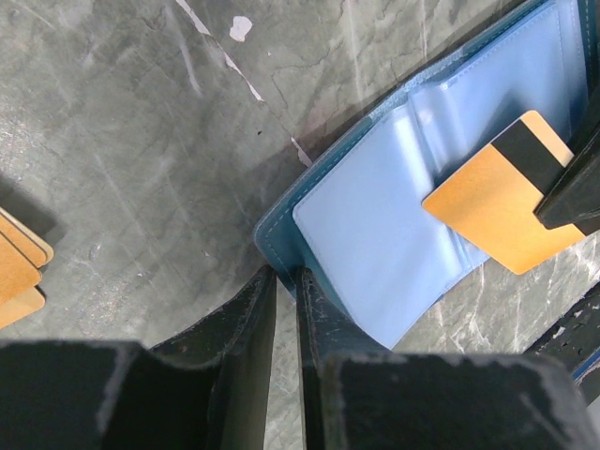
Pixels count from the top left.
Which one is less deep in the scene, the spot at pixel (486, 273) or the spot at pixel (2, 203)?
the spot at pixel (2, 203)
Does the spot at pixel (205, 119) or the spot at pixel (543, 327) sit farther from the camera?
the spot at pixel (543, 327)
What's the depth to the spot at pixel (181, 222)? (Unit: centimeters)
14 centimeters
Camera-to-spot at pixel (52, 281) range? (Unit: centimeters)
13 centimeters
Depth estimate for the spot at pixel (116, 312), please. (Unit: centimeters)
14 centimeters
